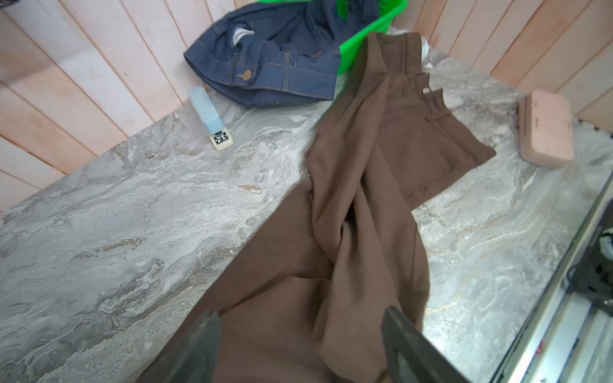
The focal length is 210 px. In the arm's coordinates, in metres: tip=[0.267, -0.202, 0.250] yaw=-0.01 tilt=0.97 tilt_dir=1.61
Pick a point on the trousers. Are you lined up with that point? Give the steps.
Trousers: at (324, 334)
Going straight down, the gripper lands at: (308, 323)
Error right in the image ≈ 0.019 m
Error up in the image ≈ -0.011 m
Image right, in the arm's axes = (cos(yaw), sin(yaw)) = (cos(-0.01), sin(-0.01)) = (1.000, -0.010)
Image up, in the arm's axes = (-sin(yaw), cos(yaw)) = (0.010, 1.000)
Move = error right × image right + error up × image up = 0.019 × (1.000, -0.010) + (-0.011) × (0.010, 1.000) = (0.019, -0.011) m
Goal = tip + move = (0.267, -0.202) + (0.019, -0.011) = (0.286, -0.213) m
Length of the move = √(0.019² + (-0.011)²) = 0.022 m
Lined up (within 0.02 m)? 0.022 ≥ 0.02, so no
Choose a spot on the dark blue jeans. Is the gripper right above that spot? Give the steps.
Dark blue jeans: at (279, 67)
Going straight down, the gripper lands at: (308, 323)
Error right in the image ≈ -0.040 m
Error up in the image ≈ 0.374 m
Image right, in the arm's axes = (cos(yaw), sin(yaw)) = (cos(-0.01), sin(-0.01)) = (1.000, -0.010)
Image up, in the arm's axes = (-sin(yaw), cos(yaw)) = (0.010, 1.000)
Move = error right × image right + error up × image up = -0.040 × (1.000, -0.010) + 0.374 × (0.010, 1.000) = (-0.036, 0.374) m
Goal = tip + move = (0.267, -0.202) + (-0.036, 0.374) = (0.231, 0.172) m
Length of the move = √((-0.036)² + 0.374²) = 0.376 m
Lined up (within 0.02 m)? 0.376 ≥ 0.02, so no
